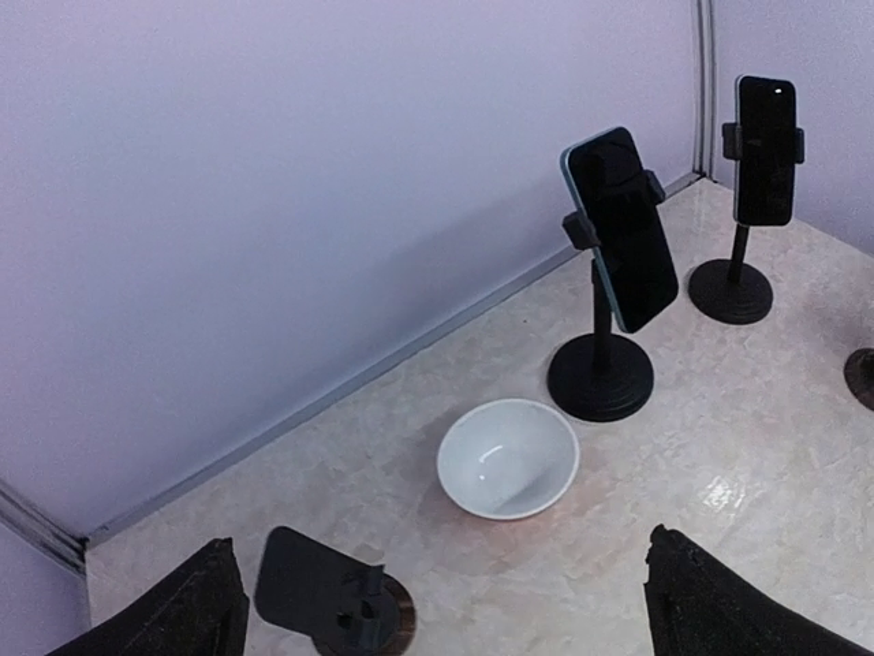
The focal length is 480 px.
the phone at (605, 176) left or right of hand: right
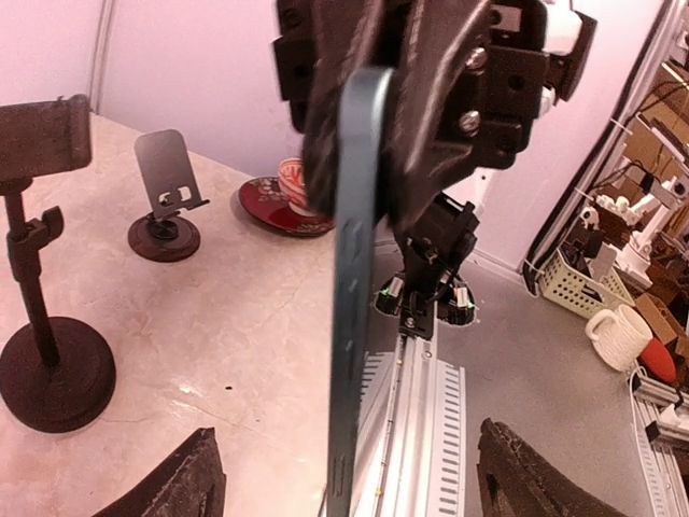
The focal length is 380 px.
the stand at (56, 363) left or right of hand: left
